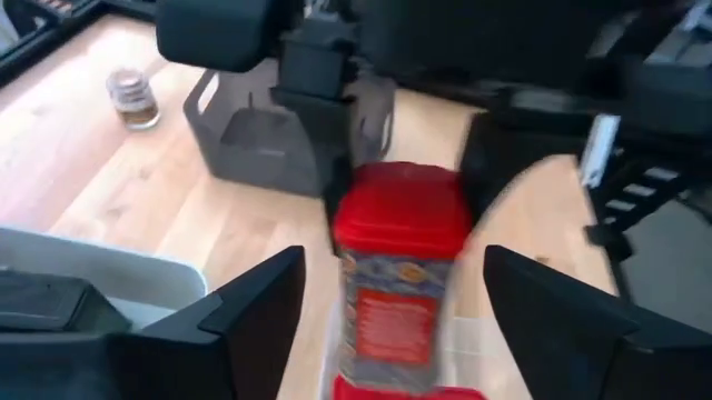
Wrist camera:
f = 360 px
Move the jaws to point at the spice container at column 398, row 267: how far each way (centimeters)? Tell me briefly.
I'd say 0.3 cm right and 0.7 cm down.
